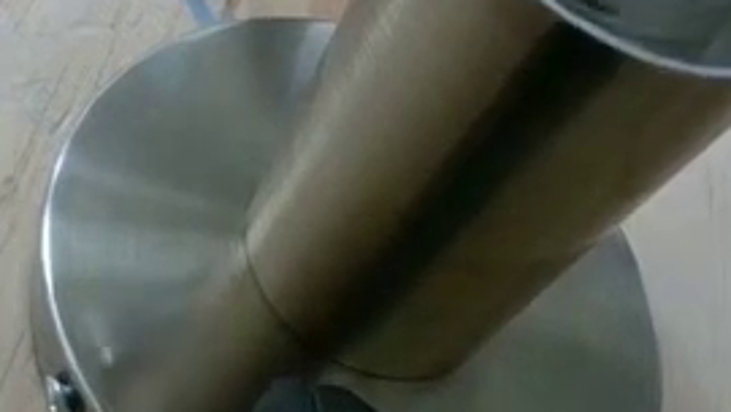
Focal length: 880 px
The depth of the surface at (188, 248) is 0.12 meters.
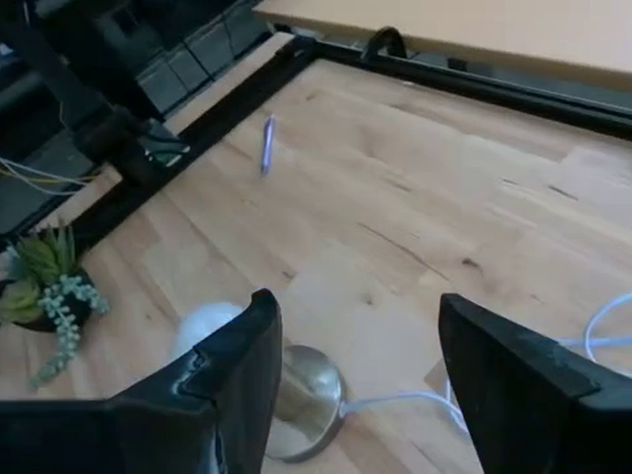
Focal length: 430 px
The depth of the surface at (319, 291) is 0.46 meters.
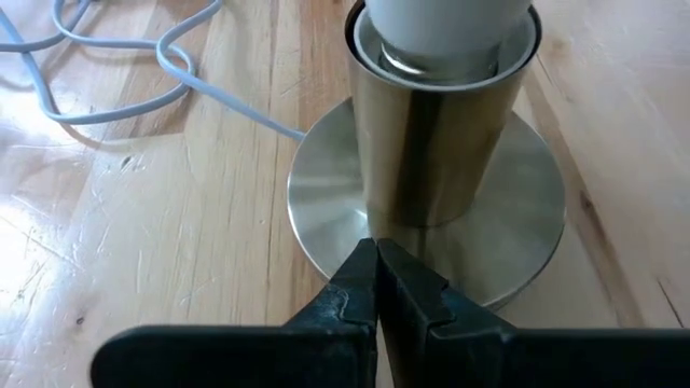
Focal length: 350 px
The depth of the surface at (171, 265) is 0.14 meters.
